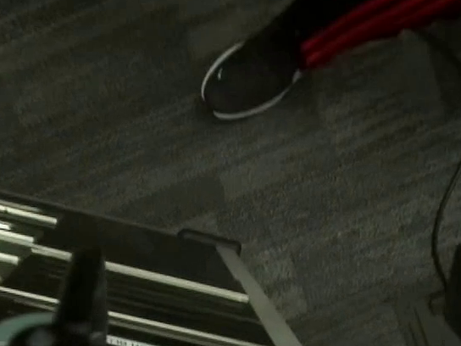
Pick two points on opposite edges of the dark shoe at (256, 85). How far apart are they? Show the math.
True span: about 12.9 cm
Opposite edges: (235, 44), (268, 108)
Span in the image = sqrt((268 - 235)^2 + (108 - 44)^2) = 72 px
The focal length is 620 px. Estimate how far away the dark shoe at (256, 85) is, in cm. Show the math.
Distance = focal length * true span / span in the image = 620 * 12.9 / 72 = 111.1 cm
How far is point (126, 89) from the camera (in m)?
1.163
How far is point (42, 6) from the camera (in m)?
1.132
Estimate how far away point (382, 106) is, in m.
1.183
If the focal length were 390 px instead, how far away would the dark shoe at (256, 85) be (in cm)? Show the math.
Distance = focal length * true span / span in the image = 390 * 12.9 / 72 = 69.9 cm
